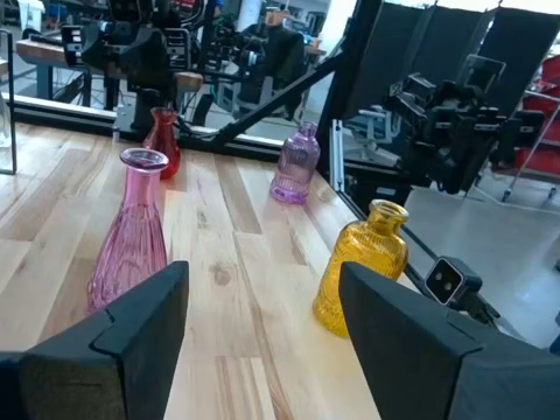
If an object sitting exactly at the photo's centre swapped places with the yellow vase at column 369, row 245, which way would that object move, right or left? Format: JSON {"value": "right"}
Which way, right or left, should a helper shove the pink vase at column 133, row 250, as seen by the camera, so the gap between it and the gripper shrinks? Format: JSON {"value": "right"}
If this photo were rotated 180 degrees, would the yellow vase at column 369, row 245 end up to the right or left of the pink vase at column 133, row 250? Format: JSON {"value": "left"}
